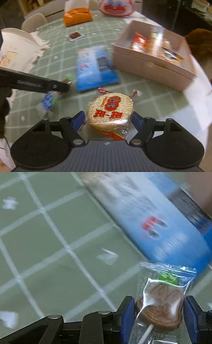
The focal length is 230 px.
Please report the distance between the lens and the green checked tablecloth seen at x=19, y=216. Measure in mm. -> The green checked tablecloth seen at x=19, y=216 sits 204 millimeters from the camera.
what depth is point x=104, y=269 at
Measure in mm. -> The distance between the lens and point x=104, y=269 is 193 millimeters.
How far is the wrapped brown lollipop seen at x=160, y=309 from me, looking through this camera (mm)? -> The range from the camera to the wrapped brown lollipop seen at x=160, y=309 is 146 millimeters.
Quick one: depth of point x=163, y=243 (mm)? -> Point x=163, y=243 lies at roughly 196 millimeters from the camera.
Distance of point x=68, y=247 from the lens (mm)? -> The depth of point x=68, y=247 is 198 millimeters.
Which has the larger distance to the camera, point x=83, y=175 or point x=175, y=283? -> Of point x=83, y=175 and point x=175, y=283, the one sitting further away is point x=83, y=175.
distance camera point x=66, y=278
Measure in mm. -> The distance from the camera to point x=66, y=278 is 185 millimeters.
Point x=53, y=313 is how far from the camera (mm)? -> Point x=53, y=313 is at a depth of 171 millimeters.
